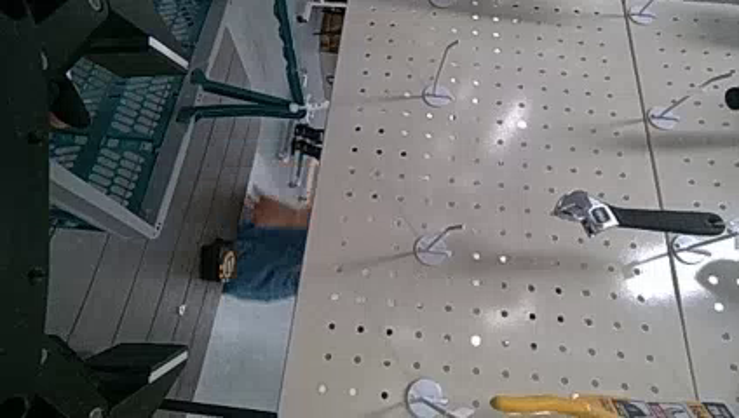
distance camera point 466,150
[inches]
17.8 in or so.
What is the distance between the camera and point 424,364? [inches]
Depth: 14.4 in.
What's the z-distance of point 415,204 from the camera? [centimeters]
Maybe 42.5 cm.
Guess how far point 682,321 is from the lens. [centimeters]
It's about 38.5 cm away.
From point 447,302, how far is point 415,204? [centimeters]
It's about 11.2 cm.
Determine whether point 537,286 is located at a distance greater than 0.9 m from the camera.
No
